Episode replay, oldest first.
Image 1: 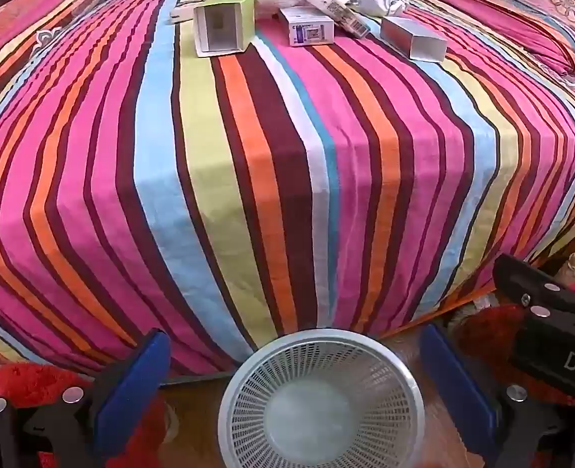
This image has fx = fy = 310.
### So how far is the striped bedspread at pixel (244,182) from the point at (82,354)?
30 cm

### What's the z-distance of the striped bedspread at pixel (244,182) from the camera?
21 cm

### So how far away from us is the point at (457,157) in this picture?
23 cm

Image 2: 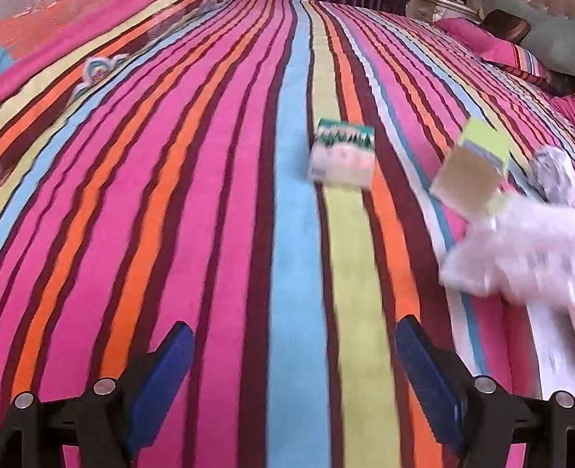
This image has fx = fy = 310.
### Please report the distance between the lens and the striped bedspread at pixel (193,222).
22 cm

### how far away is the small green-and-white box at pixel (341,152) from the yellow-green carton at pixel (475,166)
11 cm

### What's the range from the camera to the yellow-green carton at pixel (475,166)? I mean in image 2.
21 cm

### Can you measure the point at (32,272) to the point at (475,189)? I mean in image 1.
41 cm

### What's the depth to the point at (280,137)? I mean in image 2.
29 cm

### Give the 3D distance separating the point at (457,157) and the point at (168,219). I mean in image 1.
24 cm

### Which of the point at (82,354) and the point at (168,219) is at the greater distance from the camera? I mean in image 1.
The point at (82,354)

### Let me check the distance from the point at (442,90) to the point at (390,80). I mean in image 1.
6 cm

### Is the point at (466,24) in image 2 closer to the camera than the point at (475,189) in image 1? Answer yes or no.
No

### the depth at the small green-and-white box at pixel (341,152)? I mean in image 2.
24 cm

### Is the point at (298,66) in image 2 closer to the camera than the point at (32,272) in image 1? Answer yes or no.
No

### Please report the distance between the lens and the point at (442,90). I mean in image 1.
25 cm

